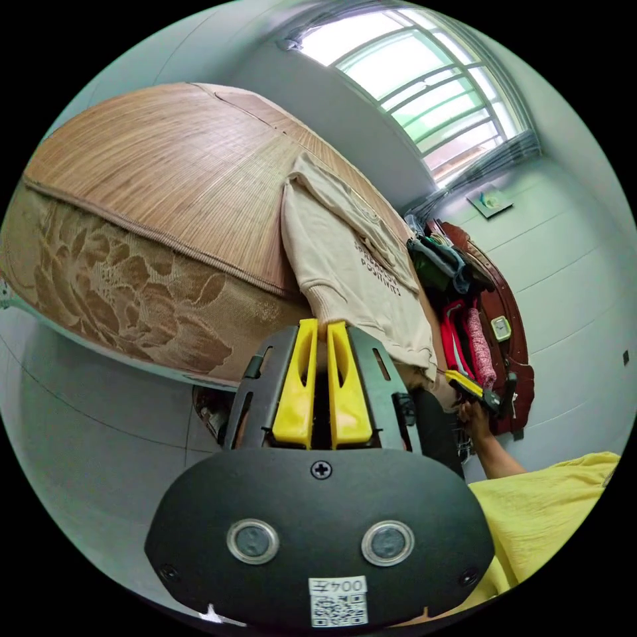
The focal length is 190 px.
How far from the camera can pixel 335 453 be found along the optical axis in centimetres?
5.0

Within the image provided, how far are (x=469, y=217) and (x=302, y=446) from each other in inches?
114.12

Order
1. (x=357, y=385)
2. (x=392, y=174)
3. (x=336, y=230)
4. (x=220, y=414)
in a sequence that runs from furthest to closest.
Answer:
(x=392, y=174)
(x=220, y=414)
(x=336, y=230)
(x=357, y=385)

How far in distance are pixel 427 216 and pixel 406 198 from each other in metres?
0.386

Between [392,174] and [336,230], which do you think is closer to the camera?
[336,230]

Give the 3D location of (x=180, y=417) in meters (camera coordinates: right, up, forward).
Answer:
(-0.481, -0.319, 0.490)

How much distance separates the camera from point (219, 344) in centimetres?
21.0

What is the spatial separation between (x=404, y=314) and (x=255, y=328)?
471mm

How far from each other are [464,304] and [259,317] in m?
1.359

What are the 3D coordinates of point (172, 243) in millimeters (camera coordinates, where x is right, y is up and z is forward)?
(-159, 87, 152)

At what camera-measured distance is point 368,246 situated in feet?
1.705

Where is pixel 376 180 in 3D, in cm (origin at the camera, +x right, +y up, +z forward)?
(69.7, 179.5, 186.4)

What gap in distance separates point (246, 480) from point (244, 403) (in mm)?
34

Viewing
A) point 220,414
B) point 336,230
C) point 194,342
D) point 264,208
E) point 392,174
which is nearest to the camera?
point 194,342

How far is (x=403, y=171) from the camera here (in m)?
1.753

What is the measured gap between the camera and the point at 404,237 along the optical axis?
125.0 cm

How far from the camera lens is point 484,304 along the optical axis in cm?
127.1

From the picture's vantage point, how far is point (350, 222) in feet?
1.586

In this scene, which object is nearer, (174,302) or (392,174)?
(174,302)

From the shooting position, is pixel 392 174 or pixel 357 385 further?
pixel 392 174

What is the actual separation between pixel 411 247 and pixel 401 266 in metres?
0.455

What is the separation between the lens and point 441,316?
1.078 meters

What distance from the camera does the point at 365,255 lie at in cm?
50.1
